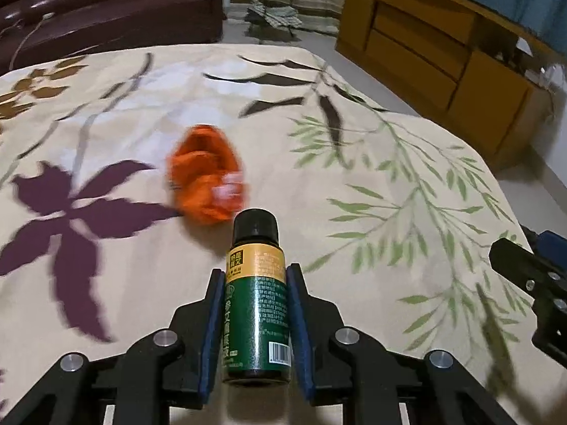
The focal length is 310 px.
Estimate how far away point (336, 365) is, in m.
0.070
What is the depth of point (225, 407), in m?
0.108
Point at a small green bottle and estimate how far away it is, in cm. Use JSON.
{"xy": [258, 307], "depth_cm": 9.8}
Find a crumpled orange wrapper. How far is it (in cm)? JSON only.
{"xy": [207, 182], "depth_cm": 15.4}
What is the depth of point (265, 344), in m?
0.090
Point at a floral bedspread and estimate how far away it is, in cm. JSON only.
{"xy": [47, 144], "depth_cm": 20.5}
